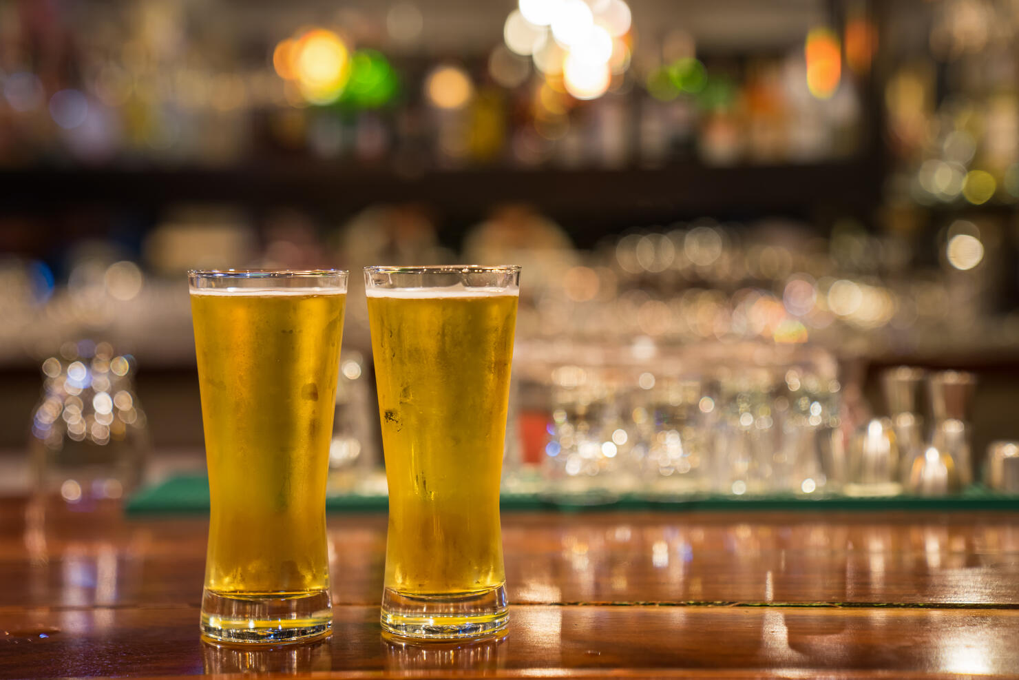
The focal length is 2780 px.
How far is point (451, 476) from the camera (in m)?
1.296
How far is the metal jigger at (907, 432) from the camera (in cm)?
170.4
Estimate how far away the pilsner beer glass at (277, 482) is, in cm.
129.8
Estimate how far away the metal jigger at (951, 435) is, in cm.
166.6
